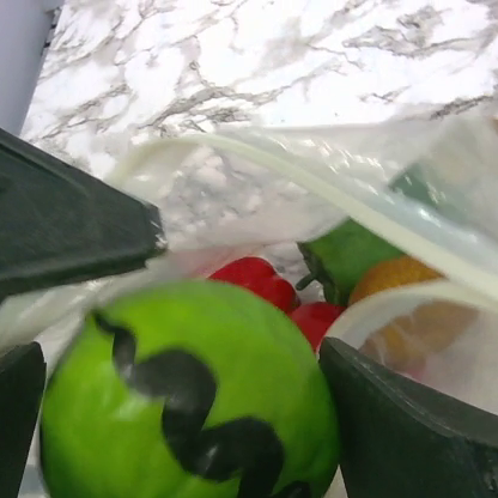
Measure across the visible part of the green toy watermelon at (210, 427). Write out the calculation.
Actual size ≈ 7.0 cm
Endpoints: (41, 427), (335, 427)
Apparent size = 335 - 41 = 294 px
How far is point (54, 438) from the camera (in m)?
0.104
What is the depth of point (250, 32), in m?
0.428
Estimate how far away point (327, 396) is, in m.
0.119
